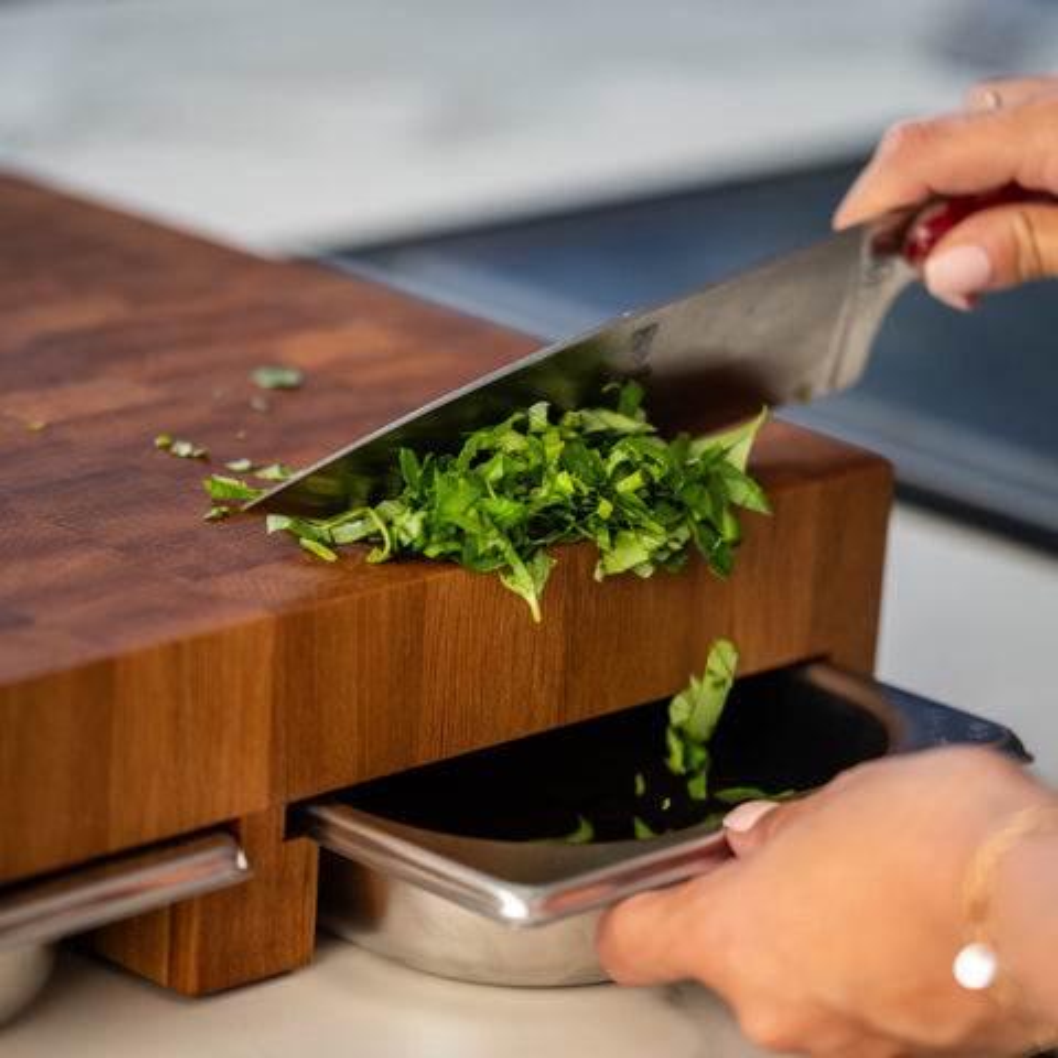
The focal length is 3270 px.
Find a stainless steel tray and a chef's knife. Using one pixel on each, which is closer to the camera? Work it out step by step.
Stainless steel tray: pixel (569, 882), depth ≈ 77.7 cm
Chef's knife: pixel (677, 353), depth ≈ 90.2 cm
Compare the depths: 77.7 < 90.2
Closer: stainless steel tray
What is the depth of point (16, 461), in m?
0.886
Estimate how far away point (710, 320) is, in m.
0.907
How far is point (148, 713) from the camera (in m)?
0.774
